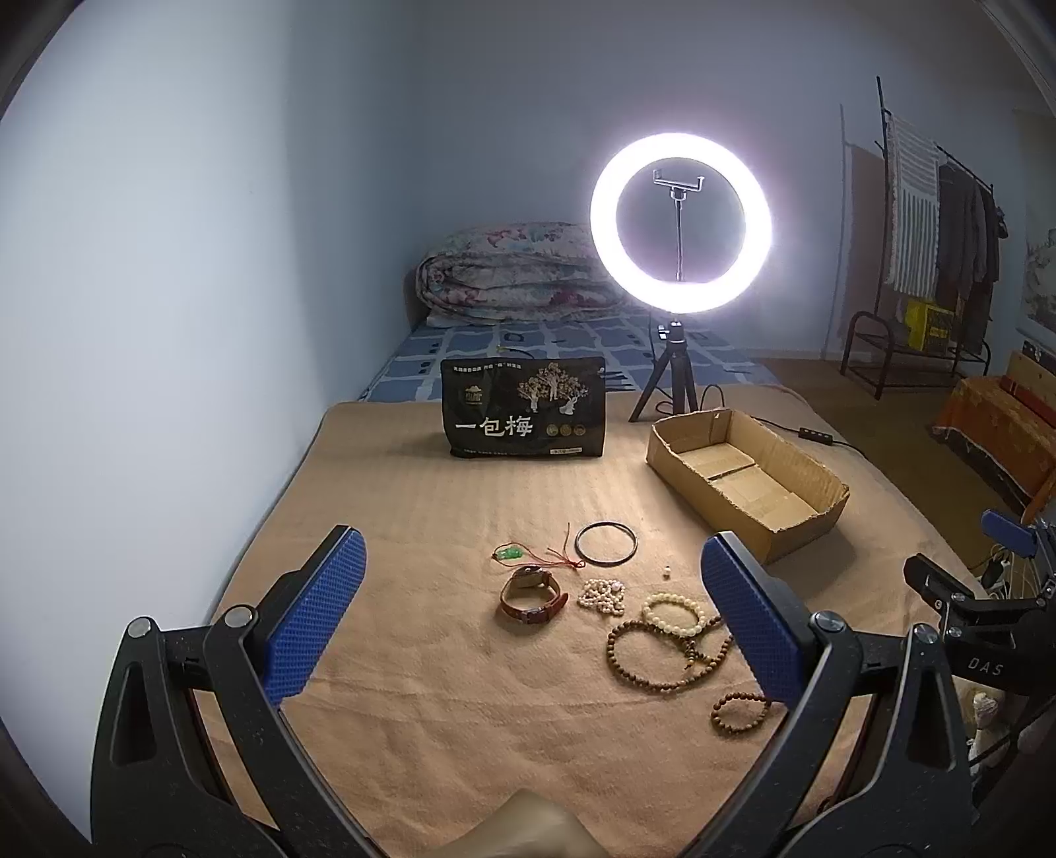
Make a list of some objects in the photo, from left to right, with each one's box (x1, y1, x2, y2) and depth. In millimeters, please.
- black snack bag: [441, 357, 605, 457], 575 mm
- brown leather watch: [500, 565, 568, 624], 378 mm
- pearl necklace: [577, 579, 625, 616], 362 mm
- ring light: [590, 133, 772, 314], 534 mm
- cardboard box: [647, 409, 849, 563], 515 mm

